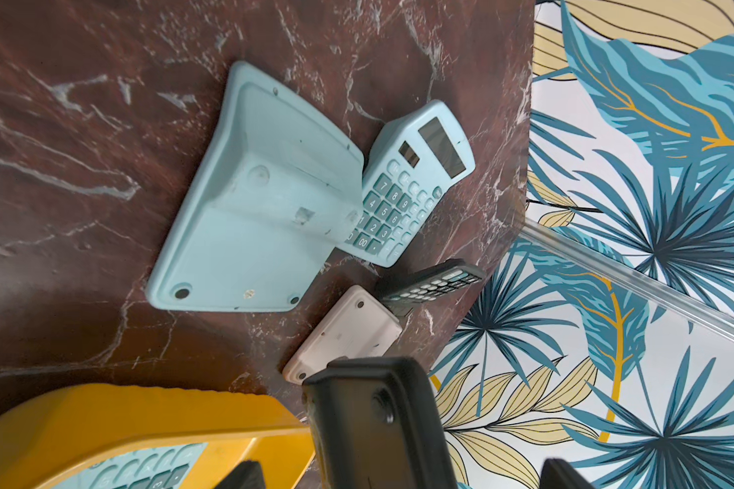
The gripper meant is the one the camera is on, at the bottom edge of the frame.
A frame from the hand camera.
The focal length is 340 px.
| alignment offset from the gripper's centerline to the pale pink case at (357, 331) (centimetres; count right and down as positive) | (-4.9, 12.9) |
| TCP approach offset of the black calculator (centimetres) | 28.7 |
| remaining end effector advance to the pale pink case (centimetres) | 25.4 |
